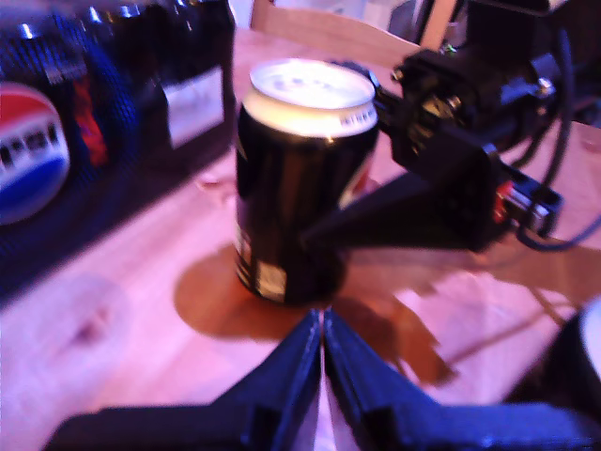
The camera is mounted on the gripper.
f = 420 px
Query: What is the longest dimension of the can located at column 307, row 121?
A) 7.5 centimeters
B) 4.6 centimeters
C) 12.1 centimeters
Result: C) 12.1 centimeters
Query: So how far is the black shrink-wrapped Pepsi multipack located at column 117, row 102 from the can located at column 307, row 121?
A) 38.6 centimeters
B) 21.4 centimeters
C) 11.9 centimeters
D) 69.4 centimeters
Result: C) 11.9 centimeters
Query: Let's figure out how wide the can located at column 307, row 121 is.
A) 3.2 centimeters
B) 9.3 centimeters
C) 5.4 centimeters
D) 1.9 centimeters
Result: C) 5.4 centimeters
Query: distance from camera to the can located at column 307, row 121?
A) 35.2 centimeters
B) 16.4 centimeters
C) 7.7 centimeters
Result: B) 16.4 centimeters
